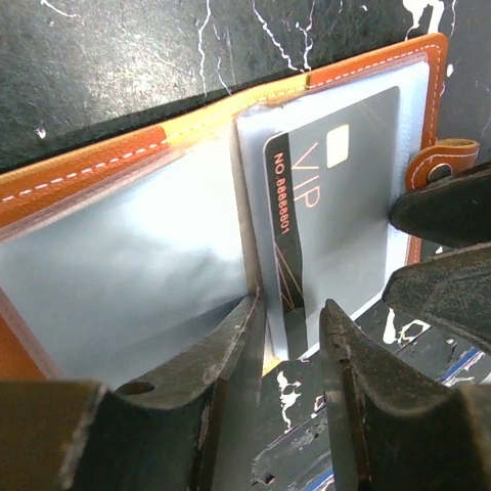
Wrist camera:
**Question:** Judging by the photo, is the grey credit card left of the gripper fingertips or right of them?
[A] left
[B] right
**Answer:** B

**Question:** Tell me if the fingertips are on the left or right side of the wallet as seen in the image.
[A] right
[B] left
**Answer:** A

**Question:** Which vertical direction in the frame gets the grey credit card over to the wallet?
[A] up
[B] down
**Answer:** B

